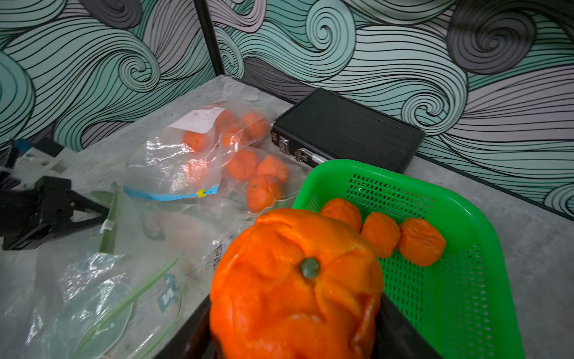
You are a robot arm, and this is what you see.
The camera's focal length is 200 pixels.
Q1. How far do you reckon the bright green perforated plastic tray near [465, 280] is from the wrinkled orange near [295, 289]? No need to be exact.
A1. 32cm.

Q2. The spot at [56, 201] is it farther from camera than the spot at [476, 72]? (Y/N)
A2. N.

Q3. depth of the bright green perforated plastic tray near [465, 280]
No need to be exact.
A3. 27cm.

